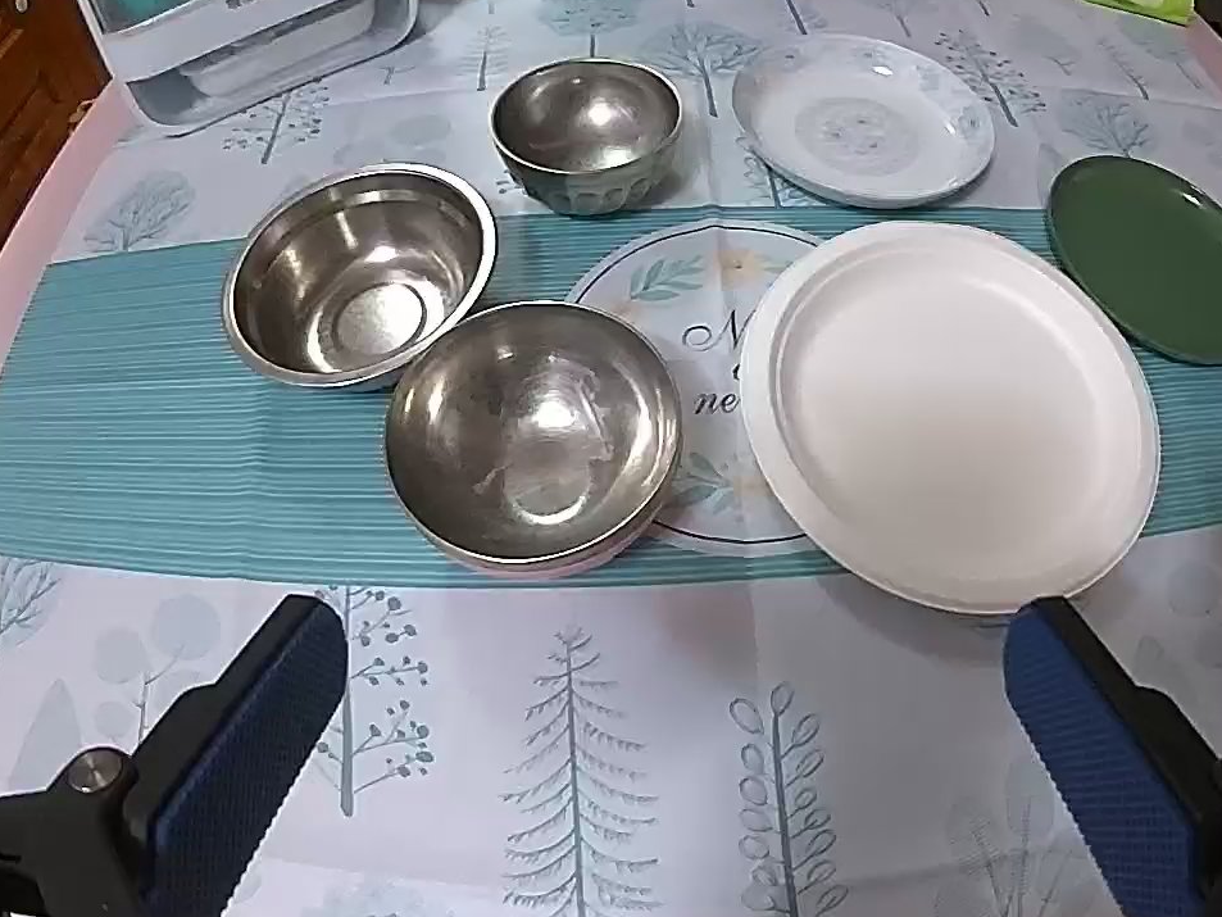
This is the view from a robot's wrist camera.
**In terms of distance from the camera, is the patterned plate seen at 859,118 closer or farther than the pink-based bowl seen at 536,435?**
farther

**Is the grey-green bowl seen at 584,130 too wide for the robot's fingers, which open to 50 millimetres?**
yes

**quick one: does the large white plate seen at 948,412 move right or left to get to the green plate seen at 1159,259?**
right

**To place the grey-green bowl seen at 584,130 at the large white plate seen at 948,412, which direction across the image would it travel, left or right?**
right

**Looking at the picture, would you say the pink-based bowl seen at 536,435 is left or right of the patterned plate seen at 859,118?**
left

